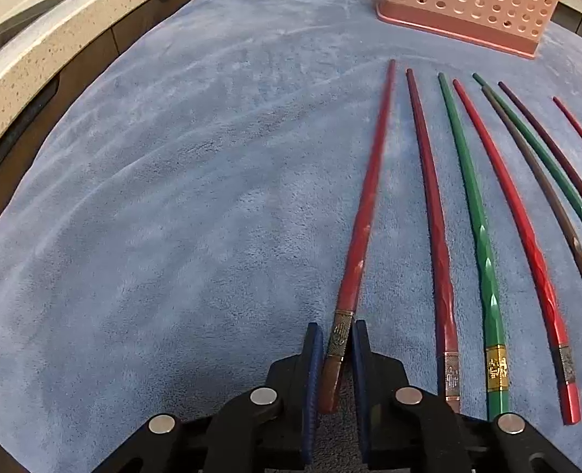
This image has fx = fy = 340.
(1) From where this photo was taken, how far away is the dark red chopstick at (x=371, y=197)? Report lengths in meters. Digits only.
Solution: 0.157
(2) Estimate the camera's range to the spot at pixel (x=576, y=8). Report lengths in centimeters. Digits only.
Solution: 42.0
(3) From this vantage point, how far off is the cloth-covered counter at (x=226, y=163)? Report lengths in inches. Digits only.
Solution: 6.7
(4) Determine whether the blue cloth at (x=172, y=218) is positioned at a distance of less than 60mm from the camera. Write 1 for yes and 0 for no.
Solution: 0
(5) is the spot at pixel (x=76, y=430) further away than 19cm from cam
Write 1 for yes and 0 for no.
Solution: 0
